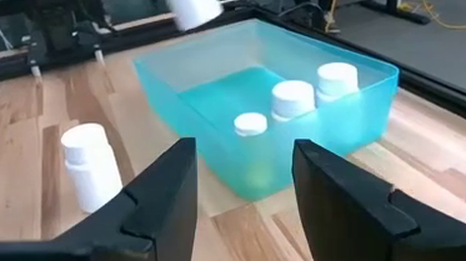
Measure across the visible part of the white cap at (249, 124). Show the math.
True size ≈ 2.7 cm
Endpoints: (234, 126), (266, 122)
Size in pixels = √((266 − 234)² + (126 − 122)²) = 32 px
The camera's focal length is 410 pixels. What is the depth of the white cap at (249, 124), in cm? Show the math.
Distance from the camera = focal length × true size / size in pixels = 410 × 2.7 / 32 = 34.6 cm
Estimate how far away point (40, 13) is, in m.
0.665
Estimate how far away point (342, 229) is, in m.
0.075
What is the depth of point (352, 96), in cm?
34.5
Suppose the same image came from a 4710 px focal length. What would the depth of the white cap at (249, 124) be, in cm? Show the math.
Distance from the camera = focal length × true size / size in pixels = 4710 × 2.7 / 32 = 397.4 cm
